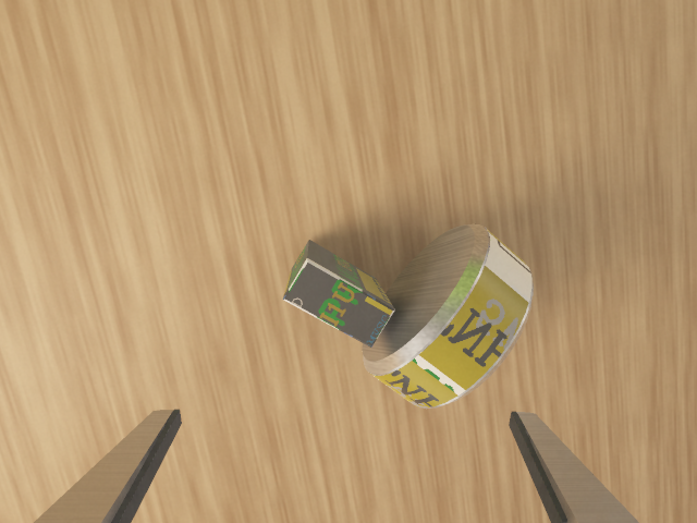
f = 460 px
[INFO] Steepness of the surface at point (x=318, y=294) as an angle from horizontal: 0°
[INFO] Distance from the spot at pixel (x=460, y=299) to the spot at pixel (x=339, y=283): 5 centimetres
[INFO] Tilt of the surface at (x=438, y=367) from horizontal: 23°
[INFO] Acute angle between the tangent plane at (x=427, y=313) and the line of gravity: 0°
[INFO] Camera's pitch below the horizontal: 79°
